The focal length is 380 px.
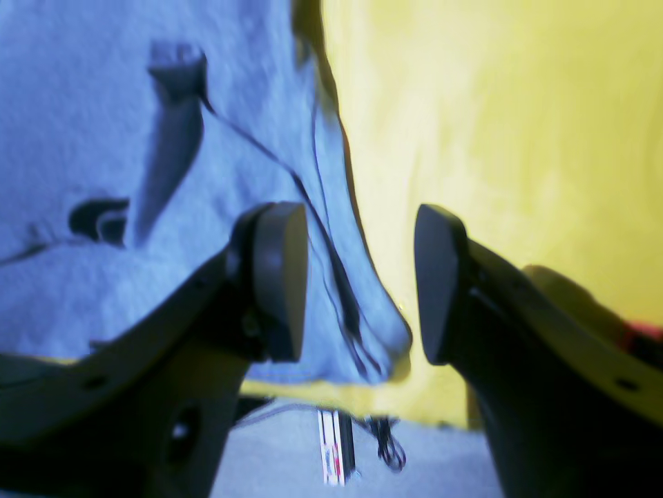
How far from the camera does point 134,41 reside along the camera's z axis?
30.3 centimetres

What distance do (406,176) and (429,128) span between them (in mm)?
31

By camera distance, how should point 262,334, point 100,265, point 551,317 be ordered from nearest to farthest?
point 551,317 → point 262,334 → point 100,265

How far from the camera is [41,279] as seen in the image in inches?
12.31

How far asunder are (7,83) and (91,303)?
0.757 feet

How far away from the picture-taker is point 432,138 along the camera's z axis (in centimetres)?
22.3

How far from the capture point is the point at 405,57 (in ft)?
0.757

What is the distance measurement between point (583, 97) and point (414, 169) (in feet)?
0.323

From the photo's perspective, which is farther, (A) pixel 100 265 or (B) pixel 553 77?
(A) pixel 100 265

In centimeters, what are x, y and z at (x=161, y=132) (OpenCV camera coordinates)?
(-9.9, -6.8, 22.9)

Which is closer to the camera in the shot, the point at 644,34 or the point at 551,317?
the point at 551,317

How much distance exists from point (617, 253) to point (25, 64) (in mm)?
476

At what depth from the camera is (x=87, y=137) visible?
0.316 metres

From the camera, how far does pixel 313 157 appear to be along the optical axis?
0.228m

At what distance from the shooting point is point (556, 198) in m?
0.200

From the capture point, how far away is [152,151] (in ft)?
0.757

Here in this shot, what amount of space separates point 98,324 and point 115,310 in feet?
0.066

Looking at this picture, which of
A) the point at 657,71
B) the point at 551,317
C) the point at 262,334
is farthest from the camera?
the point at 657,71

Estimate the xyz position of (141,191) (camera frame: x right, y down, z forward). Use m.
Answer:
(-0.115, -0.035, 0.238)

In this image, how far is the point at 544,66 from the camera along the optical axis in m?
0.204

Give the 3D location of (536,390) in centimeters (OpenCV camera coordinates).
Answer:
(3.5, 2.4, 6.2)
